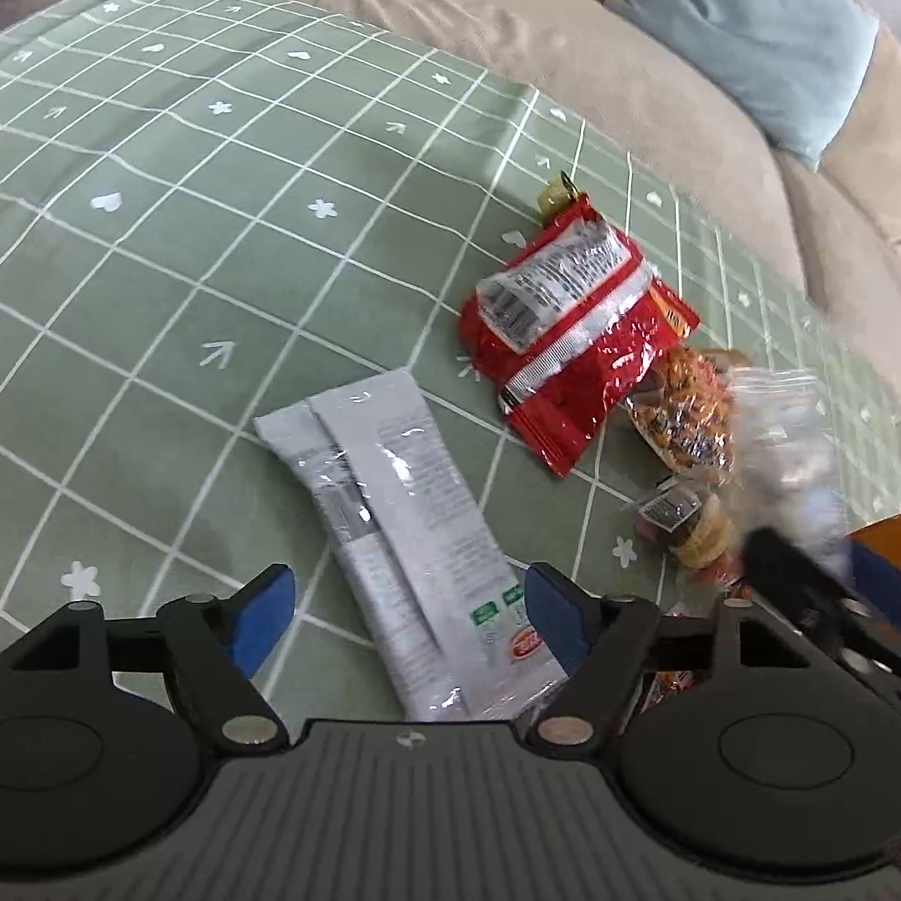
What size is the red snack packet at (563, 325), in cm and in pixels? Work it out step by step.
Physical size ≈ 7.8 cm
Edges: (506, 265), (628, 393)
Size in pixels = √((628 − 506)² + (393 − 265)²) = 177 px
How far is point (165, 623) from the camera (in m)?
0.09
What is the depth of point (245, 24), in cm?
30.5
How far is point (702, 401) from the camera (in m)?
0.24
